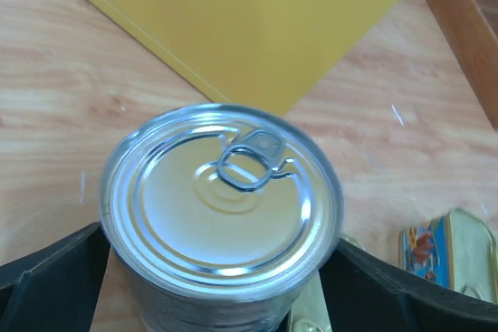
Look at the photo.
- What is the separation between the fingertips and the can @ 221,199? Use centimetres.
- About 3.5 cm straight-line.
